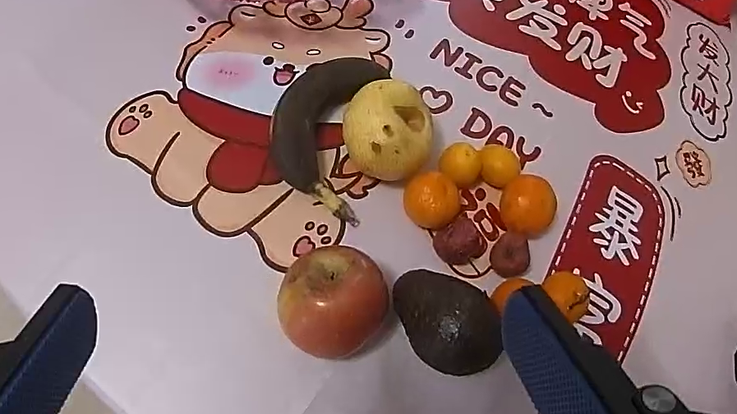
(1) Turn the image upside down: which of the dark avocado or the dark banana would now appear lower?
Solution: The dark banana.
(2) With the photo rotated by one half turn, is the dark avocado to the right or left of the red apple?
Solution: Left.
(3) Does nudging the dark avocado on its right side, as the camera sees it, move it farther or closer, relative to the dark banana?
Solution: Closer.
